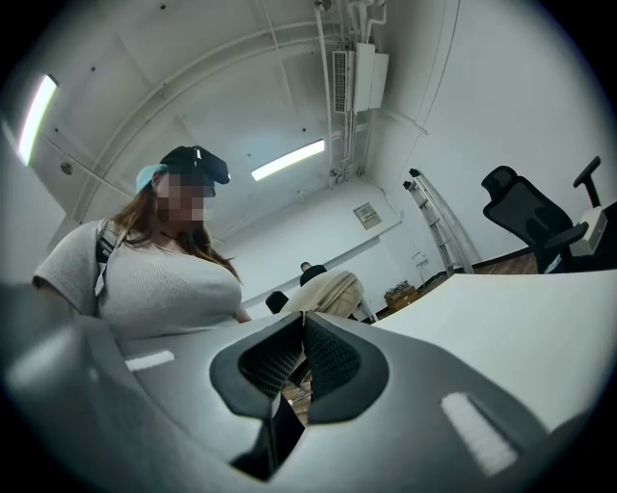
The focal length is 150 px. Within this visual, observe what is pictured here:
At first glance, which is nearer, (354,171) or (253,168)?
(253,168)

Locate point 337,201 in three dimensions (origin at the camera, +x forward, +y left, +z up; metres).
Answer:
(3.223, -0.734, 0.916)

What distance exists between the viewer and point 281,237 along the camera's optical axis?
3.160 metres

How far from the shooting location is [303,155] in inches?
78.31

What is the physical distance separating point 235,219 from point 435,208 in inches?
149.24

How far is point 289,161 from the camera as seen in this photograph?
199.1cm

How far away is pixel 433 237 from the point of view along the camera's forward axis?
6.291 ft

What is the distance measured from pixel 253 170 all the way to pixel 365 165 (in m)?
2.633

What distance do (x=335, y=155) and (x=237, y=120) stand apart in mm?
1915

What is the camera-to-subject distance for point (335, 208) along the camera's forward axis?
3.184 metres

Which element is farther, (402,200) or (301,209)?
(301,209)

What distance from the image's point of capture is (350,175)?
3.291 metres

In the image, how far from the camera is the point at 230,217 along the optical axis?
3.025 metres

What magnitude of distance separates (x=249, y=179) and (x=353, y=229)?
230.9cm

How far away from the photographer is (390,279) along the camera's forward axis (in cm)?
261.2

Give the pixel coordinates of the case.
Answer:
(327, 289)

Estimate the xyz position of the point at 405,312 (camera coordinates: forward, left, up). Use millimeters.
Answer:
(512, -423, -302)
